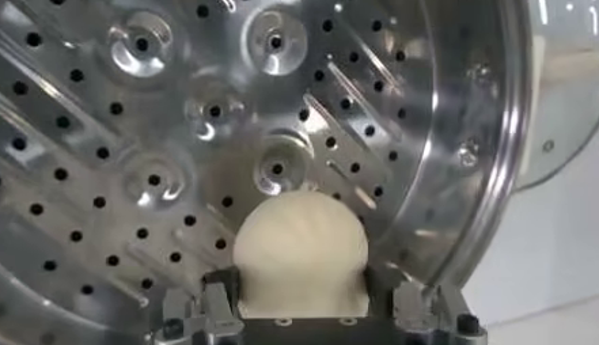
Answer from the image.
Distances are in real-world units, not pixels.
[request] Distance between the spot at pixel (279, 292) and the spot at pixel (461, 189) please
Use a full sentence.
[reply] The spot at pixel (279, 292) and the spot at pixel (461, 189) sit about 12.2 centimeters from each other.
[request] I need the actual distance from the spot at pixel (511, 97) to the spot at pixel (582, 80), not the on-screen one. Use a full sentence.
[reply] Taking depth into account, the spot at pixel (511, 97) and the spot at pixel (582, 80) are 35.7 centimeters apart.
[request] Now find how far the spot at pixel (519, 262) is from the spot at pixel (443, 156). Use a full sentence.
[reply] A string stretched from the spot at pixel (443, 156) to the spot at pixel (519, 262) would measure 36.6 centimeters.
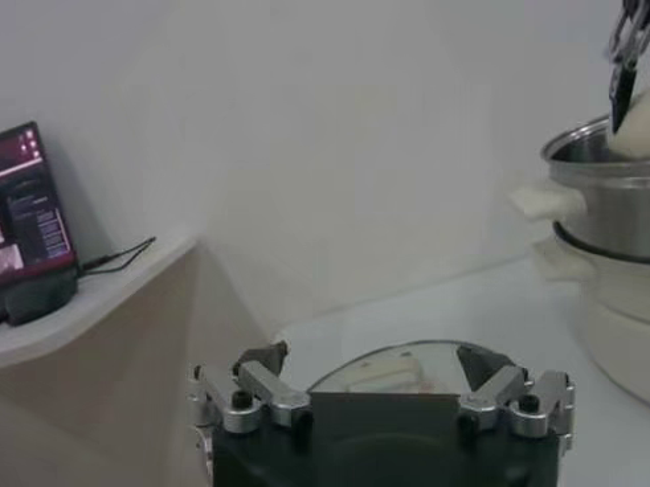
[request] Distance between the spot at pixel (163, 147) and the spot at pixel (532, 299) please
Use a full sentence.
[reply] The spot at pixel (163, 147) and the spot at pixel (532, 299) sit about 60.4 centimeters from each other.
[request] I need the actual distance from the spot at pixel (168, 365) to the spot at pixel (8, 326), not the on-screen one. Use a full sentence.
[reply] Taking depth into account, the spot at pixel (168, 365) and the spot at pixel (8, 326) are 32.6 centimeters apart.
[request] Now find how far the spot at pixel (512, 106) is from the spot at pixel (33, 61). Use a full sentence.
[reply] A string stretched from the spot at pixel (33, 61) to the spot at pixel (512, 106) would measure 73.8 centimeters.
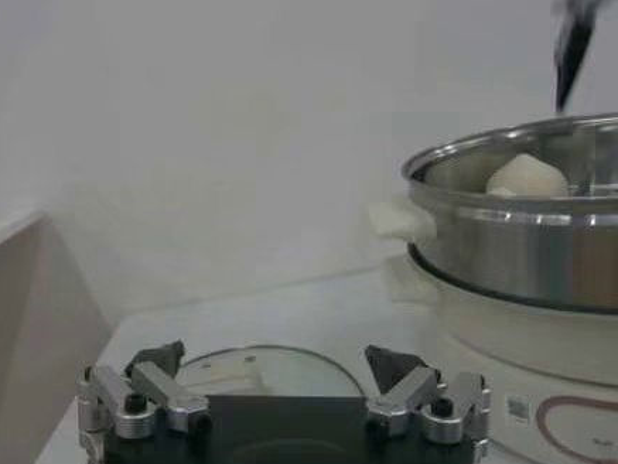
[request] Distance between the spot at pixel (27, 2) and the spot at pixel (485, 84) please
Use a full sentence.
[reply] The spot at pixel (27, 2) and the spot at pixel (485, 84) sit about 64.2 centimeters from each other.
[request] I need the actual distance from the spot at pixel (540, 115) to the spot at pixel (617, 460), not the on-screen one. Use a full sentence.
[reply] Taking depth into account, the spot at pixel (540, 115) and the spot at pixel (617, 460) are 50.3 centimeters apart.
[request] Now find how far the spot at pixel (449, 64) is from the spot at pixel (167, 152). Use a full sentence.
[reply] A string stretched from the spot at pixel (167, 152) to the spot at pixel (449, 64) would measure 41.5 centimeters.
